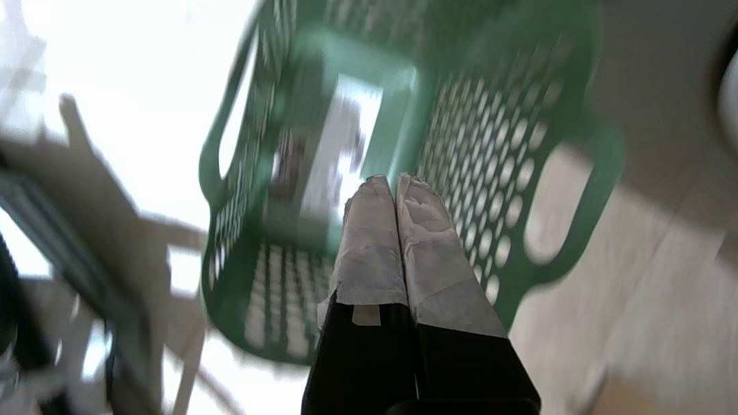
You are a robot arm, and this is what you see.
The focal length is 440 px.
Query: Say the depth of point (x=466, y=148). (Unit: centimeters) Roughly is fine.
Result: Its depth is about 52 centimeters.
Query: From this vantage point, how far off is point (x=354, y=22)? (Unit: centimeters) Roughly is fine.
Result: It's roughly 56 centimeters from the lens.
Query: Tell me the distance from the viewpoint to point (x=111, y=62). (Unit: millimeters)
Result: Approximately 555 millimeters.
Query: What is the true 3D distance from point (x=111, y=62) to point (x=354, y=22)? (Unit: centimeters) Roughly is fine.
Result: Approximately 32 centimeters.
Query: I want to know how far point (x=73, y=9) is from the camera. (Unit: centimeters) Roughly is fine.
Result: The camera is 54 centimeters from point (x=73, y=9).
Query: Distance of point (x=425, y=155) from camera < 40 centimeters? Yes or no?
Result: No.
